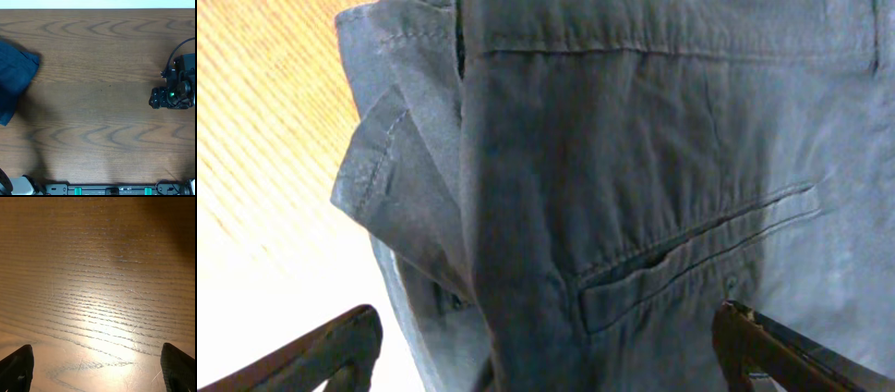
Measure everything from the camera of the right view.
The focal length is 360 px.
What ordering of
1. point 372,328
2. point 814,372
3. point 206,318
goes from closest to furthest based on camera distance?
1. point 814,372
2. point 372,328
3. point 206,318

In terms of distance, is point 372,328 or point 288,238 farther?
point 288,238

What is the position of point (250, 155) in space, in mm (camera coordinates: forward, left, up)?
(183, 156, 22)

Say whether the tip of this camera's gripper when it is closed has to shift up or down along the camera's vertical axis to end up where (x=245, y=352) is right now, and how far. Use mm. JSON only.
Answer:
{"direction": "down", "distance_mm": 43}

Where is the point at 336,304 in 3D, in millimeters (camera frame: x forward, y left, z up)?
(187, 113, -58)

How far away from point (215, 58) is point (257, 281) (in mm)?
118

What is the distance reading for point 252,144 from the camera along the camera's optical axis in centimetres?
18.4

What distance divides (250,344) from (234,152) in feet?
0.323

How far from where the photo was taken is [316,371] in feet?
0.234

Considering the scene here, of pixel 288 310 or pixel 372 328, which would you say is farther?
pixel 288 310

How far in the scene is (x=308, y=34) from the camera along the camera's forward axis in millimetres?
197

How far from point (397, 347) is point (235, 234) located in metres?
0.100

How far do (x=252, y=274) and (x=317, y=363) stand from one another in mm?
149

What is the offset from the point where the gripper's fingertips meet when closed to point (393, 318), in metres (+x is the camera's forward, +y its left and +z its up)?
(0.099, 0.085, -0.034)

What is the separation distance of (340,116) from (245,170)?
0.176 ft

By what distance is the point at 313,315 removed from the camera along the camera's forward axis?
0.184 meters

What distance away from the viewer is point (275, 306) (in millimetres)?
180

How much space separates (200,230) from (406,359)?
0.398 feet

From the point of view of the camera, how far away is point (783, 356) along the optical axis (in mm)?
68

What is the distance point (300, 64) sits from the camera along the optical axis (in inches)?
7.65

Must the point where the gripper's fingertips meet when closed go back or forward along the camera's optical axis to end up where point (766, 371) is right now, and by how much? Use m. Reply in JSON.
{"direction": "back", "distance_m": 0.022}

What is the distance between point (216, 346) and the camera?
0.171m

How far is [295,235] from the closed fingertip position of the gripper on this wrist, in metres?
0.161

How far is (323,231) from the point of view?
18.9 cm

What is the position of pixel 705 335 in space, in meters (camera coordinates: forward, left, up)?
(0.212, -0.095, -0.083)

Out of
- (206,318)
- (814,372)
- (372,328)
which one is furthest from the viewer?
(206,318)
